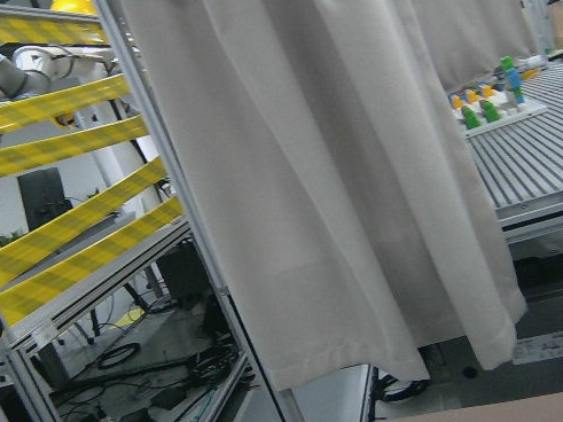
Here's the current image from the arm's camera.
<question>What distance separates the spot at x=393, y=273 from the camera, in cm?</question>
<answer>Roughly 104.9 cm</answer>
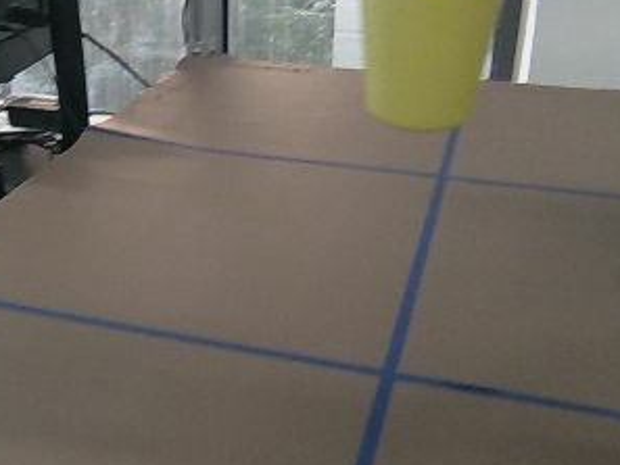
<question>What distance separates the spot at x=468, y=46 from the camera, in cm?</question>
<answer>Roughly 53.2 cm</answer>
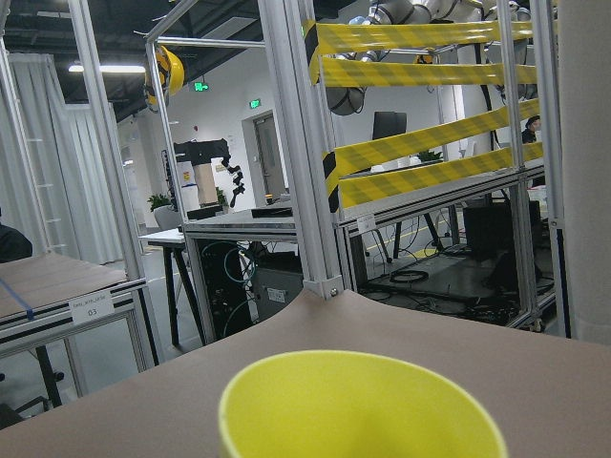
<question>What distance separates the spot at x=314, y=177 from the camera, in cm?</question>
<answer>Roughly 48.8 cm</answer>
